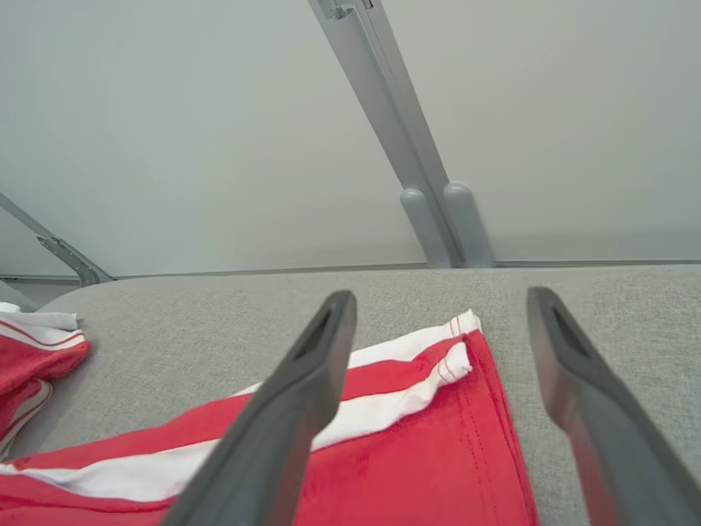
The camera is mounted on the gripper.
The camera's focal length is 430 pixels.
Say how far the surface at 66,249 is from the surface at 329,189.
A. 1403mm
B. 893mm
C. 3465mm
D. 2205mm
B. 893mm
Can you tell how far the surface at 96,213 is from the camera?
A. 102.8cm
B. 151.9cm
A. 102.8cm
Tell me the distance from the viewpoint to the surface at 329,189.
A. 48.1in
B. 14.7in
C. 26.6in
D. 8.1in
C. 26.6in
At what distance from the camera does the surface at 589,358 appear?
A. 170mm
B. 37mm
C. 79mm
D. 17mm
C. 79mm
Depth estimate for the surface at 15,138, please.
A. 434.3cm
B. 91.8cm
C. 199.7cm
B. 91.8cm
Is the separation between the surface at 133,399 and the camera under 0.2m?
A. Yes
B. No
B. No
